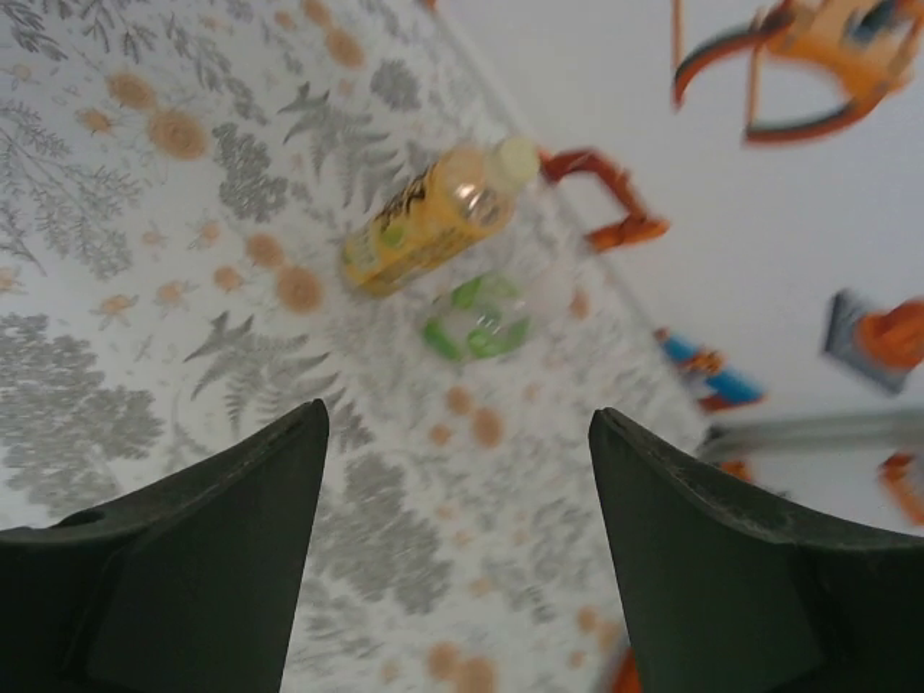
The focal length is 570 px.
left or right of the jaws: the pale cap near (x=514, y=159)

Right.

Depth estimate for the pale cap near (x=514, y=159), please. Report lengths in centimetres.

Approx. 33.3 cm.

